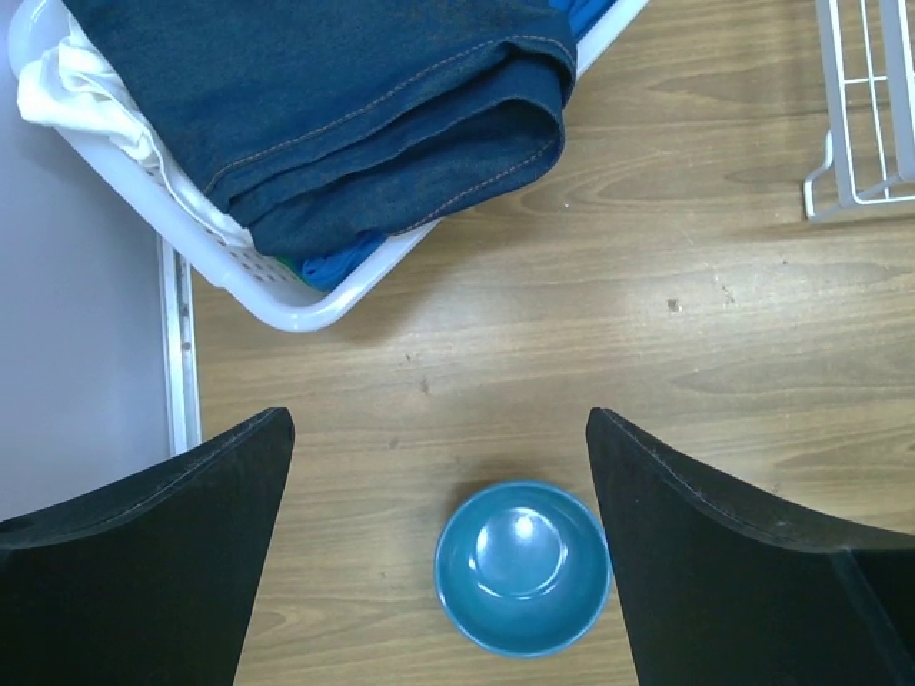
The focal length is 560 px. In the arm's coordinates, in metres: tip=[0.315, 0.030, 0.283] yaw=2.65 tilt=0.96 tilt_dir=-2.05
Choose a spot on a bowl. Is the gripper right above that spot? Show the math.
Bowl: at (522, 556)
Where the gripper would land: (460, 404)
Offset right in the picture ≈ 0.046 m
Offset up in the picture ≈ -0.109 m
Picture right, in the arm's axes = (cos(yaw), sin(yaw)) = (cos(2.65), sin(2.65)) = (-0.882, 0.472)
Picture up, in the arm's axes = (-sin(yaw), cos(yaw)) = (-0.472, -0.882)
Move = offset right × picture right + offset up × picture up = 0.046 × (-0.882, 0.472) + (-0.109) × (-0.472, -0.882) = (0.011, 0.118) m
New position = tip + move = (0.315, 0.030) + (0.011, 0.118) = (0.326, 0.148) m
Distance to move = √(0.011² + 0.118²) = 0.119 m
Lined up (within 0.02 m)? 0.119 ≥ 0.02, so no
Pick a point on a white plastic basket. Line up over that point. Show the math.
White plastic basket: at (262, 285)
Where the gripper would land: (460, 404)
Offset right in the picture ≈ -0.113 m
Offset up in the picture ≈ 0.071 m
Picture right, in the arm's axes = (cos(yaw), sin(yaw)) = (cos(2.65), sin(2.65)) = (-0.882, 0.472)
Picture up, in the arm's axes = (-sin(yaw), cos(yaw)) = (-0.472, -0.882)
Move = offset right × picture right + offset up × picture up = -0.113 × (-0.882, 0.472) + 0.071 × (-0.472, -0.882) = (0.066, -0.116) m
New position = tip + move = (0.315, 0.030) + (0.066, -0.116) = (0.381, -0.086) m
Distance to move = √(0.066² + (-0.116)²) = 0.133 m
Lined up to begin with (within 0.02 m)? 0.133 ≥ 0.02, so no
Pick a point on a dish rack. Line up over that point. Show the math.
Dish rack: at (868, 146)
Where the gripper would land: (460, 404)
Offset right in the picture ≈ 0.305 m
Offset up in the picture ≈ 0.191 m
Picture right, in the arm's axes = (cos(yaw), sin(yaw)) = (cos(2.65), sin(2.65)) = (-0.882, 0.472)
Picture up, in the arm's axes = (-sin(yaw), cos(yaw)) = (-0.472, -0.882)
Move = offset right × picture right + offset up × picture up = 0.305 × (-0.882, 0.472) + 0.191 × (-0.472, -0.882) = (-0.359, -0.025) m
New position = tip + move = (0.315, 0.030) + (-0.359, -0.025) = (-0.044, 0.005) m
Distance to move = √((-0.359)² + (-0.025)²) = 0.360 m
Lined up to begin with (within 0.02 m)? 0.360 ≥ 0.02, so no
